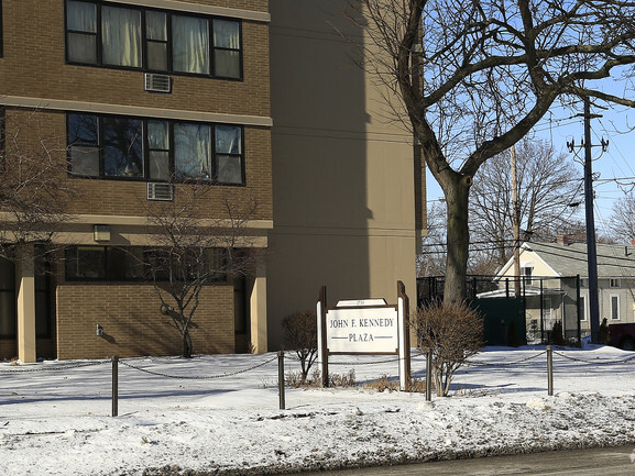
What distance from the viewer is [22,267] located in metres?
25.5

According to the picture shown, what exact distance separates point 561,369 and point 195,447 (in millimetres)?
13795

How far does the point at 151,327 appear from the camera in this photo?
27.4 meters

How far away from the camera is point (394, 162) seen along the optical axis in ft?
110

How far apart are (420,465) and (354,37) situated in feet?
77.3

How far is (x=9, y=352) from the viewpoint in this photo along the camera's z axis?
2607 centimetres

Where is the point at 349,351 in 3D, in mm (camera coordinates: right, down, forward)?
(580, 2060, 17995)

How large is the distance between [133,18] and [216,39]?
2519 millimetres

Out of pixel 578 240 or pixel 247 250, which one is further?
pixel 578 240

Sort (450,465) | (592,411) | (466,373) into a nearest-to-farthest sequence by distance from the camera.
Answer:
(450,465)
(592,411)
(466,373)

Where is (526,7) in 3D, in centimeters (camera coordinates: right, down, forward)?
(453, -500, 2149)

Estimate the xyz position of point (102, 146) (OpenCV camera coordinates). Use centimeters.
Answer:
(-570, -243, 2620)

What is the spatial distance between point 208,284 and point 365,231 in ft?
22.4

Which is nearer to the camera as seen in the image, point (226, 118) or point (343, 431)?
point (343, 431)

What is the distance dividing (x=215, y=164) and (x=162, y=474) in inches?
697

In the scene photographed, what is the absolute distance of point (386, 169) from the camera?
110 feet

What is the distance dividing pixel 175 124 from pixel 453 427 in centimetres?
1618

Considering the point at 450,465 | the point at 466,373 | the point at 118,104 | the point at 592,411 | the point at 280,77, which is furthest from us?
the point at 280,77

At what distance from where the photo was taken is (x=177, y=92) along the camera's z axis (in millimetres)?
27507

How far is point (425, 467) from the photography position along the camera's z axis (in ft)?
38.5

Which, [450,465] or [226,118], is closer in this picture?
[450,465]

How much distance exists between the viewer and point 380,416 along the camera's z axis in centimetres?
1382

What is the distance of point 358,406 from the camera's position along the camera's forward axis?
14604 mm
